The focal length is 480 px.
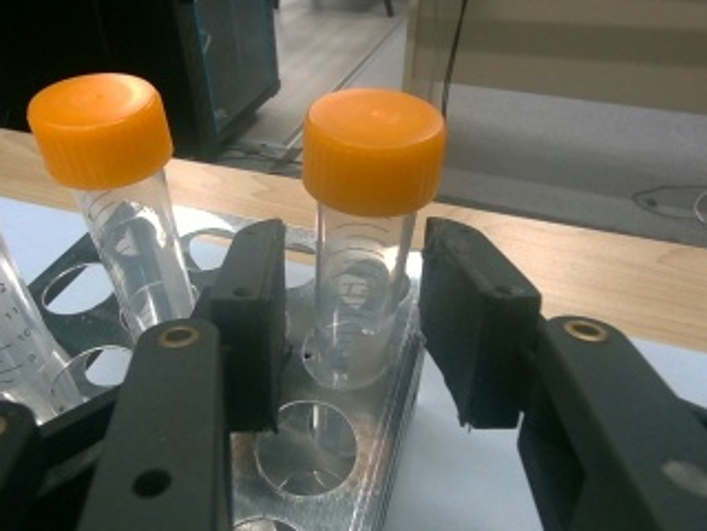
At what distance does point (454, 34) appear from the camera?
1.212m

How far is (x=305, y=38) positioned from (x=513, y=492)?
2.891m

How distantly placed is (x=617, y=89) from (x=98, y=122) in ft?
4.425

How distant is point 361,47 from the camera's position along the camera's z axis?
2573 millimetres

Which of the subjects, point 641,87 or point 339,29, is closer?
point 641,87

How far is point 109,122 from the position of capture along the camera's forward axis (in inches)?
2.80

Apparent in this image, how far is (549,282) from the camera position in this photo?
26.0cm

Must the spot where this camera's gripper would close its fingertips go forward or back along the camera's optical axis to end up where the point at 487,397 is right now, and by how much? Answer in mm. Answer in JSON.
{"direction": "back", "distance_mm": 31}

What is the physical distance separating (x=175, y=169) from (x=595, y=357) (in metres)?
0.331

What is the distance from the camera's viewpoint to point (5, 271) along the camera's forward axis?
0.290ft

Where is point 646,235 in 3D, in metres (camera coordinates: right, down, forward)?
(0.796, -0.082, 1.363)

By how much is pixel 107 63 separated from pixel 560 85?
1.125 metres

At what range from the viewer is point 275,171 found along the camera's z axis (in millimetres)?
1609

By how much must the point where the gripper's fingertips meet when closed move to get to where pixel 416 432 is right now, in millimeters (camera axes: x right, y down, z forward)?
(22, 53, 62)

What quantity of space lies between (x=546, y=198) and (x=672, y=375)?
1.399 meters

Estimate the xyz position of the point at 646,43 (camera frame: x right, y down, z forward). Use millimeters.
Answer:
(644, -491, 1100)

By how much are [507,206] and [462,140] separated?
424mm

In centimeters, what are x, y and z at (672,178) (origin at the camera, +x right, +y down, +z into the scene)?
(100.7, -27.7, 158.5)

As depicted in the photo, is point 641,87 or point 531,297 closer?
point 531,297

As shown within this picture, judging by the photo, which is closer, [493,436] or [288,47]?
[493,436]

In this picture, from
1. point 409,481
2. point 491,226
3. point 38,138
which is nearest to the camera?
point 38,138

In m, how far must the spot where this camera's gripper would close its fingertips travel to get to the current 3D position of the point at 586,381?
0.058

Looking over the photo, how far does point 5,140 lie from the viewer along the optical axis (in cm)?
37.7

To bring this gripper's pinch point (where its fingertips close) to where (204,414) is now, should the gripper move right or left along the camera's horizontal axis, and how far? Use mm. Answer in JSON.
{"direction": "left", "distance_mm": 18}

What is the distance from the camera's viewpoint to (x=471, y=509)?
0.509 ft

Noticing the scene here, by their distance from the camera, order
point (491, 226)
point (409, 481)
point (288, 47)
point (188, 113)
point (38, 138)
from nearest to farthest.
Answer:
point (38, 138) < point (409, 481) < point (491, 226) < point (188, 113) < point (288, 47)

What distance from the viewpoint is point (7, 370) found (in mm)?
88
